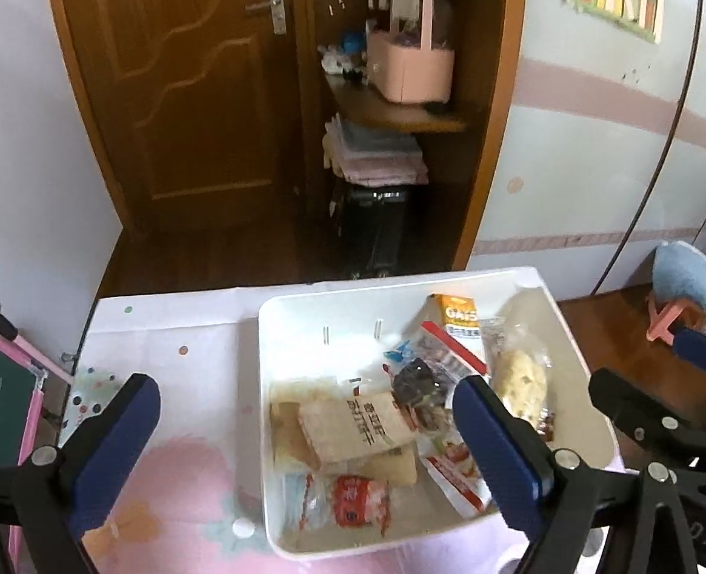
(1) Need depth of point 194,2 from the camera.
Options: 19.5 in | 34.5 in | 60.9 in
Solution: 34.5 in
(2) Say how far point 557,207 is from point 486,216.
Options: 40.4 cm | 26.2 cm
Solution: 26.2 cm
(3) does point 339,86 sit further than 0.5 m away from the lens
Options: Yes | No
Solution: Yes
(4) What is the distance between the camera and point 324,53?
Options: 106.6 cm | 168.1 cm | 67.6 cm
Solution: 106.6 cm
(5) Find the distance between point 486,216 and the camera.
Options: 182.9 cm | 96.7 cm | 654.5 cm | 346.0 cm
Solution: 96.7 cm
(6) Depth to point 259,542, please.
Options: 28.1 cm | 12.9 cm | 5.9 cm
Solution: 28.1 cm
